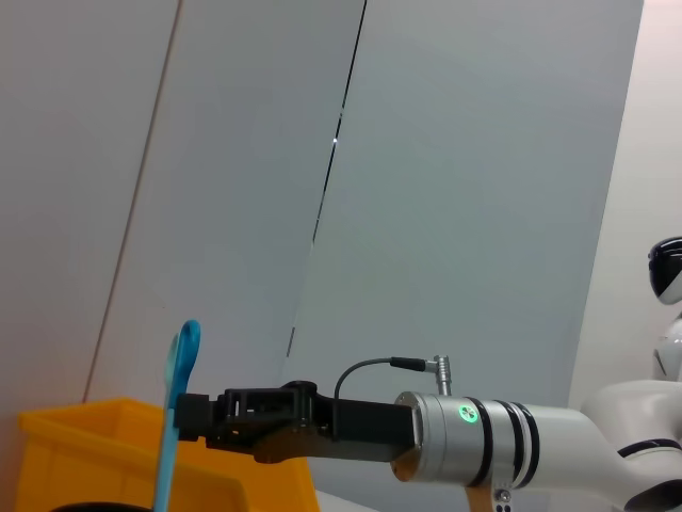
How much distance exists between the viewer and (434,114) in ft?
3.196

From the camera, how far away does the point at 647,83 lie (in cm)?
238.1

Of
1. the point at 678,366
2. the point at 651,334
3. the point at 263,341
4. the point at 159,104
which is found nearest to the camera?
the point at 159,104

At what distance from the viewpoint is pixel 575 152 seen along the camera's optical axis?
0.941 meters

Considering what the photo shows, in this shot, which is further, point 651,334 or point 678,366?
point 651,334

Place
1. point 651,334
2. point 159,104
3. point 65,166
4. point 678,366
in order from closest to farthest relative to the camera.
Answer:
point 65,166
point 159,104
point 678,366
point 651,334

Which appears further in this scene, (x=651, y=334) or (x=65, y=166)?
(x=651, y=334)

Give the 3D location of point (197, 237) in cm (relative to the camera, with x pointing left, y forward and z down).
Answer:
(14.4, 68.8, -2.3)

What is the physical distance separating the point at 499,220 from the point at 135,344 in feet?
1.809

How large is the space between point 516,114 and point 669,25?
72.15 inches

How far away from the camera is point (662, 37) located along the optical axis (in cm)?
238.1

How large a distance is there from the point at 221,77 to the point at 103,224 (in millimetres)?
217

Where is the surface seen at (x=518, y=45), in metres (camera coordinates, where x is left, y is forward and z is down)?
(-0.274, 0.970, -0.317)

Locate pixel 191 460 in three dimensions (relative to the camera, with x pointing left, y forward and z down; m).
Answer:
(0.126, 0.578, 0.178)

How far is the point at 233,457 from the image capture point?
569mm

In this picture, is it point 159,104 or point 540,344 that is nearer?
point 159,104

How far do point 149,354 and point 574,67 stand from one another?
2.369 ft

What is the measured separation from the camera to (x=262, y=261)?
83.8 centimetres

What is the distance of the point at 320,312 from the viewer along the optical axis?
3.156ft

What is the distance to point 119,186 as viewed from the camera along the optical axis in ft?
1.843

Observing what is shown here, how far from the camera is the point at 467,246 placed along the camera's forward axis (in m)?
0.942

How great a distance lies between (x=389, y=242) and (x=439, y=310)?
0.124m

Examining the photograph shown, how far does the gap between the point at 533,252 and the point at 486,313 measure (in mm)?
110
